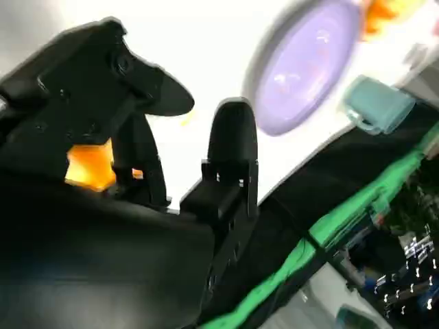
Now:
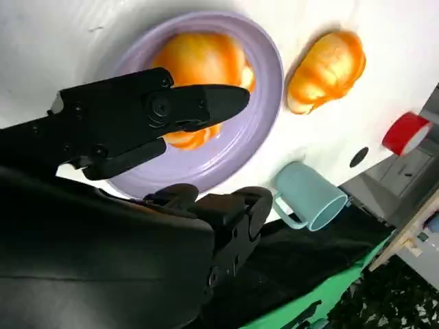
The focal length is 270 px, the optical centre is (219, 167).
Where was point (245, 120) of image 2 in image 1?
[329, 61]
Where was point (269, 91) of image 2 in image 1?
[348, 34]
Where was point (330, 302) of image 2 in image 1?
[391, 187]
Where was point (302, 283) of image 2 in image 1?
[367, 175]
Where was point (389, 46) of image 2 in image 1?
out of view
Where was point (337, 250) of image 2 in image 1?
[395, 142]
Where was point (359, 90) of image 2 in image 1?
out of view
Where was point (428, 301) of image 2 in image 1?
out of view
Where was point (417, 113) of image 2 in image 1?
out of view
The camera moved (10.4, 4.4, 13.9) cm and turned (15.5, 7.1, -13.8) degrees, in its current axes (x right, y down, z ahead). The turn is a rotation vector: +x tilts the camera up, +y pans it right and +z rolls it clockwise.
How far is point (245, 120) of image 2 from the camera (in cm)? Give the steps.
Same point in image 1: (329, 61)
Lens distortion: small
Without the rotation = (329, 61) rotated by (-15.5, -7.1, 13.8) degrees = (299, 163)
Parallax in x = 299 - 245 = 54 px
Pixels from centre = 299 - 219 = 80 px
Depth = (focal length · move right - pixels from centre · move ahead) / parallax = (270 · 10.4 - 80 · 13.9) / 54 = (2808 - 1112) / 54 = 1696 / 54 = 31.4 cm
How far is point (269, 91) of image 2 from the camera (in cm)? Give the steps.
Same point in image 1: (348, 34)
Lens distortion: small
Without the rotation = (348, 34) rotated by (-15.5, -7.1, 13.8) degrees = (318, 145)
Parallax in y = 145 - 91 = 54 px
Pixels from centre = 145 - 167 = -22 px
Depth = (focal length · move down - pixels from centre · move ahead) / parallax = (270 · 4.4 - (-22) · 13.9) / 54 = (1188 - (-305.8)) / 54 = 1493.8 / 54 = 27.7 cm
